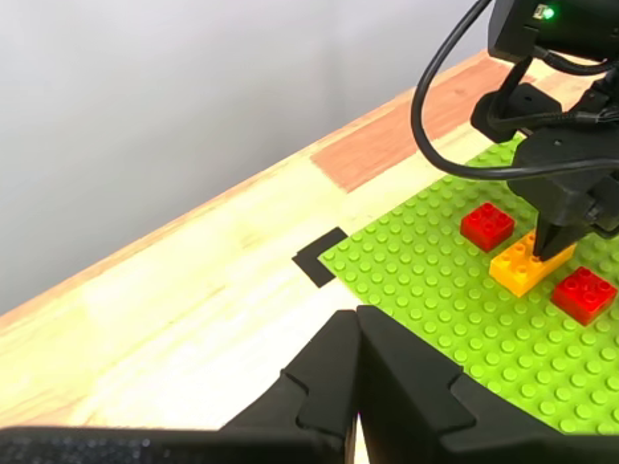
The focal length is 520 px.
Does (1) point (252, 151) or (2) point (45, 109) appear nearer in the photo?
(2) point (45, 109)

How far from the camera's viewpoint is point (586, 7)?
0.290 meters

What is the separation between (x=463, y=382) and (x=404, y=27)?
1.329 meters

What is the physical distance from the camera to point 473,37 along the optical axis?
1.406 m

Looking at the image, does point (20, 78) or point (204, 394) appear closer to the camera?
point (204, 394)

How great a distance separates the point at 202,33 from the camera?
993mm

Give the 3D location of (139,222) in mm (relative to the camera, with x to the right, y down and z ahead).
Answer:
(-374, -22, 1146)

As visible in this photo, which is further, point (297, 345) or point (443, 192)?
point (443, 192)

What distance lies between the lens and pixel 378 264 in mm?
461

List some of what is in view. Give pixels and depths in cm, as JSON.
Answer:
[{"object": "plate", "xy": [456, 301], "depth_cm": 41.8}]

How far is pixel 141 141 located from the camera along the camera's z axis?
1.041 m

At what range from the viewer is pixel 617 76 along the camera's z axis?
1.044ft

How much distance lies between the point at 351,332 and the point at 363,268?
0.368 metres

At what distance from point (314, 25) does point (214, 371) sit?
2.984 feet

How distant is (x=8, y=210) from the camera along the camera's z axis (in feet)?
3.145

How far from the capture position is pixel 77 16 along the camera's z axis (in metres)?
0.852

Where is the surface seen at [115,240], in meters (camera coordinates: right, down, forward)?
(-0.423, 0.019, 1.136)

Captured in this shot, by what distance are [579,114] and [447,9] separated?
3.682 feet
